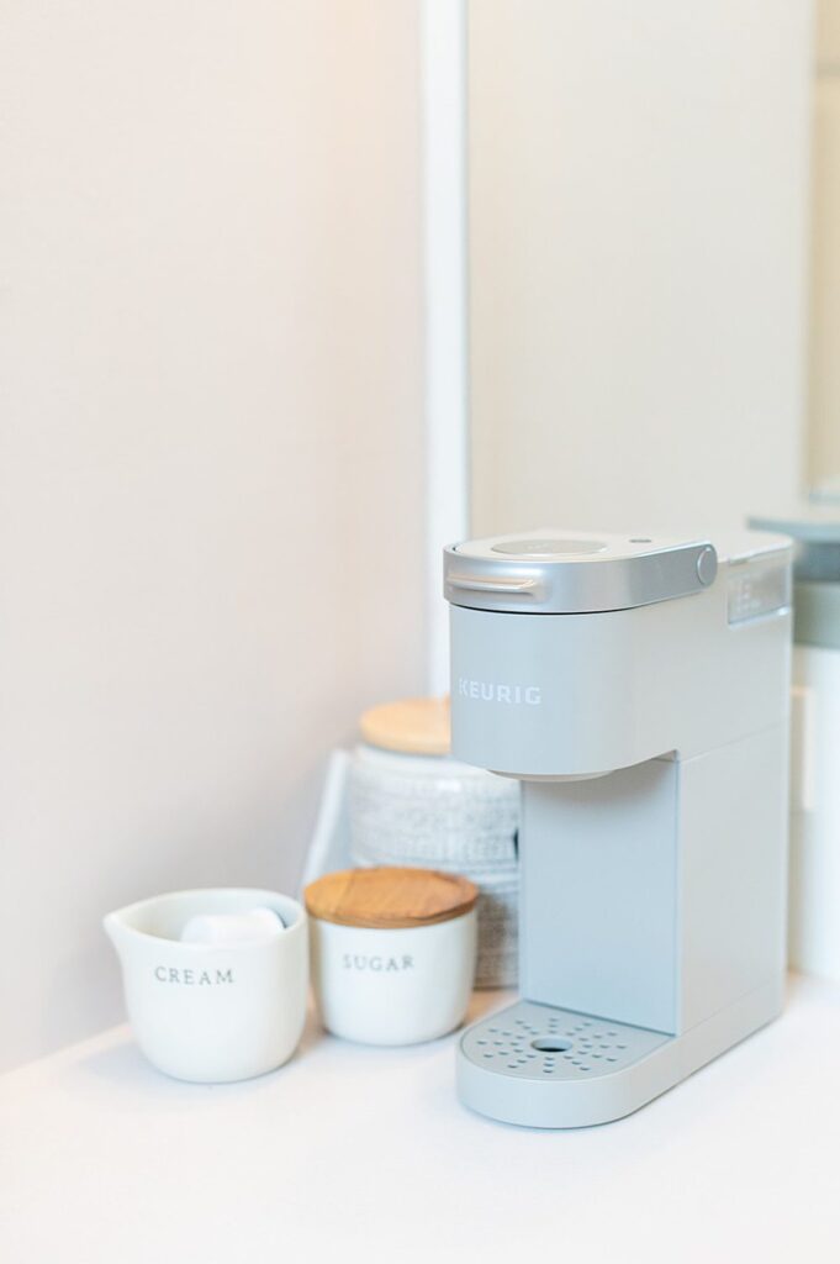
- Does the patterned ceramic canister at x=437, y=819 have a width larger than 0.2 feet? (Y/N)
- Y.
- Teleop here, how wide is the white ceramic cream pitcher at x=212, y=985 so I can set the jaws, in feet?
- 0.4 feet.
- How long is the coffee maker lid at x=580, y=572 please, in feet?
- 0.6 feet.
